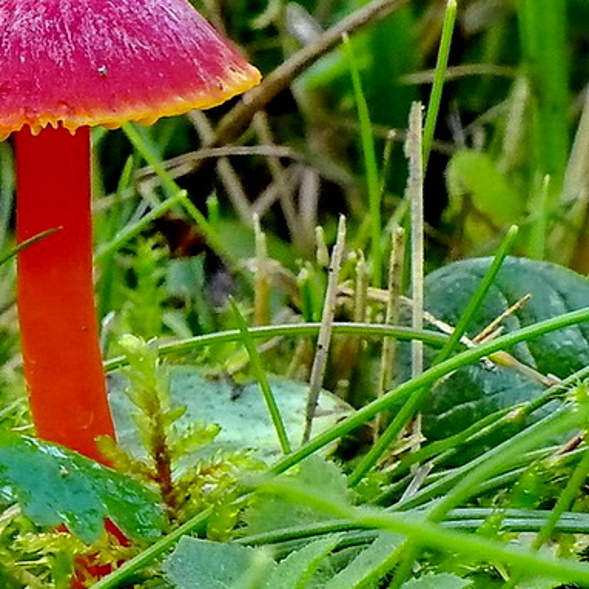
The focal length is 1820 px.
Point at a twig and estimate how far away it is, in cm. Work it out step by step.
Pixel: (417, 242)
Endpoints: (417, 104), (417, 443)
Apparent size = 443 - 104 = 339 px
Real size ≈ 2.7 cm
Distance = focal length * real size / apparent size = 1820 * 2.7 / 339 = 14.5 cm
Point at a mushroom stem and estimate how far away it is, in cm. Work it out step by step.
Pixel: (60, 290)
Endpoints: (48, 127), (70, 447)
Apparent size = sqrt((70 - 48)^2 + (447 - 127)^2) = 321 px
Real size ≈ 2.5 cm
Distance = focal length * real size / apparent size = 1820 * 2.5 / 321 = 14.2 cm
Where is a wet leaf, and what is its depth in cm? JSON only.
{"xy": [37, 480], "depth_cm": 12.5}
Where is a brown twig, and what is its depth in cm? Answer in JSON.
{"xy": [346, 28], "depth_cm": 17.9}
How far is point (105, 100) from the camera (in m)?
0.13
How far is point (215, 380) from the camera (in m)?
0.16
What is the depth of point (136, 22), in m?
0.13
